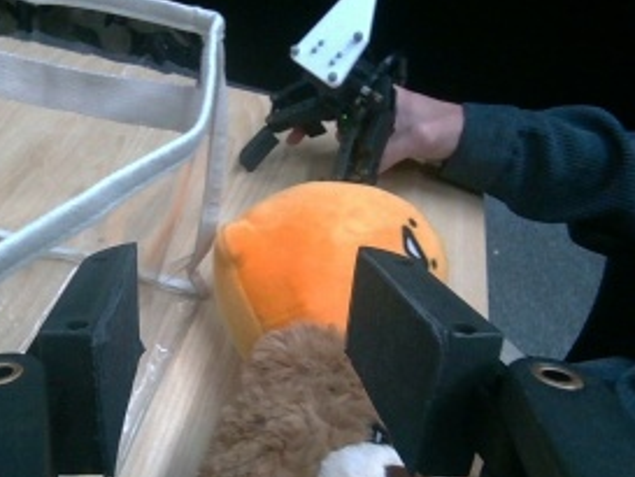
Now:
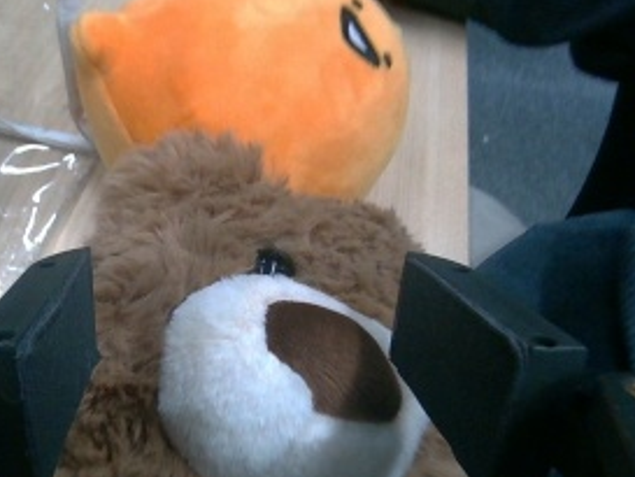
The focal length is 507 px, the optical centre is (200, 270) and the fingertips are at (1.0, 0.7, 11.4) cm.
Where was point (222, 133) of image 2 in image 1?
[329, 326]
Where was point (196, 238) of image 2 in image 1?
[330, 414]
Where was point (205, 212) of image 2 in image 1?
[330, 392]
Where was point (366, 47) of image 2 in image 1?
[419, 255]
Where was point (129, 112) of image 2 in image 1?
[255, 296]
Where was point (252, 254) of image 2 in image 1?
[368, 429]
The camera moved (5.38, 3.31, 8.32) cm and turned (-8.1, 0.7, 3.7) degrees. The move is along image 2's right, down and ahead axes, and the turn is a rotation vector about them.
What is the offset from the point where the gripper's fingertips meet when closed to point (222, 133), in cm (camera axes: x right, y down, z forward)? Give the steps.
In image 1: (329, 326)
Lens distortion: small
Without the rotation = (329, 326) rotated by (8.1, -0.7, -3.7) degrees = (323, 246)
Shift in y = 246 − 133 = 113 px
Pixels from centre = 246 − 270 = -24 px
Depth = (focal length × move down − pixels from centre × move ahead) / shift = (507 × 3.31 − (-24) × 8.32) / 113 = (1678.17 − (-199.68)) / 113 = 1877.85 / 113 = 16.6 cm
Right of the camera = (x − centre x) × depth / focal length = (222 − 200) × 16.6 / 507 = 0.7 cm
Down from the camera = (y − centre y) × depth / focal length = (133 − 270) × 16.6 / 507 = -4.5 cm
Offset = (right, down, depth) − fingertips = (0.7, -4.5, 16.6) − (1.0, 0.7, 11.4) = (-0.3, -5.2, 5.2) cm
Is that point where the fingertips would close? no
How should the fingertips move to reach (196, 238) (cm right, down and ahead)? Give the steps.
In image 1: (330, 414)
Lens distortion: small
Without the rotation = (330, 414) rotated by (8.1, -0.7, -3.7) degrees = (326, 331)
Shift in x = 326 − 196 = 130 px
Pixels from centre = 326 − 200 = 126 px
Depth = (focal length × move right − pixels from centre × move ahead) / shift = (507 × 5.38 − 126 × 8.32) / 130 = (2727.66 − 1048.32) / 130 = 1679.34 / 130 = 12.9 cm
Right of the camera = (x − centre x) × depth / focal length = (196 − 200) × 12.9 / 507 = -0.1 cm
Down from the camera = (y − centre y) × depth / focal length = (238 − 270) × 12.9 / 507 = -0.8 cm
Offset = (right, down, depth) − fingertips = (-0.1, -0.8, 12.9) − (1.0, 0.7, 11.4) = (-1.1, -1.5, 1.5) cm
Is that point where the fingertips would close? no
